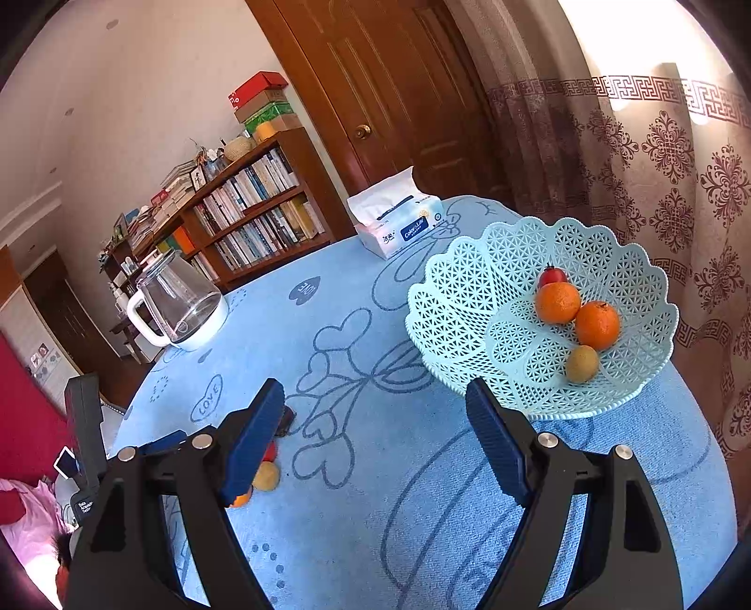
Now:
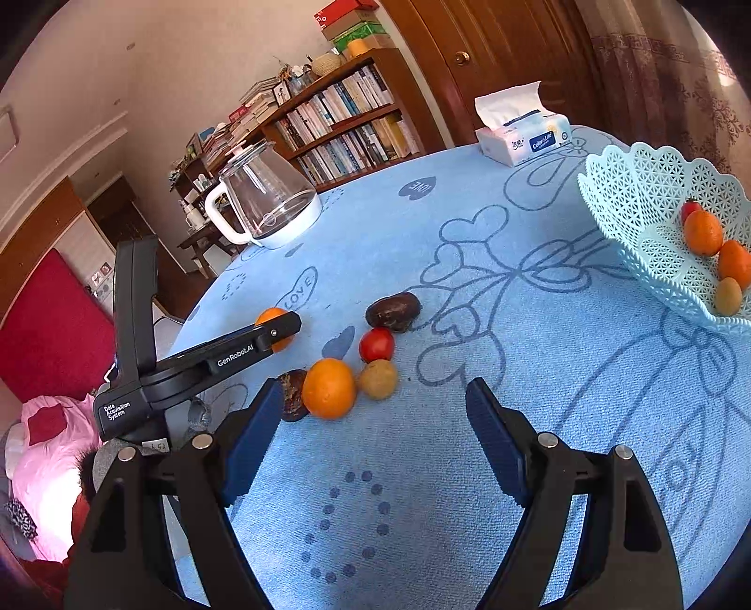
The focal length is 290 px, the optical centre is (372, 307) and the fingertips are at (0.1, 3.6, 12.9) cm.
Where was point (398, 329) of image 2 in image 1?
[279, 434]
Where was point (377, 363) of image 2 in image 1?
[264, 464]
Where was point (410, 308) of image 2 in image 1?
[288, 415]
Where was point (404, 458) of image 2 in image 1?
[288, 534]
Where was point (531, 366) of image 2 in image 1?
[374, 460]
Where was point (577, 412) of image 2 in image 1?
[410, 495]
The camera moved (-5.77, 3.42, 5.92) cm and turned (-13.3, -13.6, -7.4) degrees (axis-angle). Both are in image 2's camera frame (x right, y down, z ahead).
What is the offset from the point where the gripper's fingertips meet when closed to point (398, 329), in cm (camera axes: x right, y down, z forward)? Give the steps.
In image 1: (279, 434)
Lens distortion: too large to triangulate
Estimated depth ~ 21.8 cm
Right of the camera = (x - centre x) * depth / focal length = (398 - 372) * 21.8 / 290 = 2.0 cm
Down from the camera = (y - centre y) * depth / focal length = (329 - 307) * 21.8 / 290 = 1.7 cm
From the fingertips = (right, down, depth) - fingertips = (2.0, 1.7, 21.8) - (0.1, 3.6, 12.9) = (1.9, -1.9, 8.9) cm
Would the fingertips close on that exact spot? no
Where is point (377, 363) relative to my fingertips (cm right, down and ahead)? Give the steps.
In image 1: (264, 464)
Lens distortion: too large to triangulate
Estimated depth ~ 18.8 cm
Right of the camera = (x - centre x) * depth / focal length = (377 - 372) * 18.8 / 290 = 0.3 cm
Down from the camera = (y - centre y) * depth / focal length = (363 - 307) * 18.8 / 290 = 3.6 cm
From the fingertips = (right, down, depth) - fingertips = (0.3, 3.6, 18.8) - (0.1, 3.6, 12.9) = (0.2, 0.0, 5.9) cm
Would the fingertips close on that exact spot? no
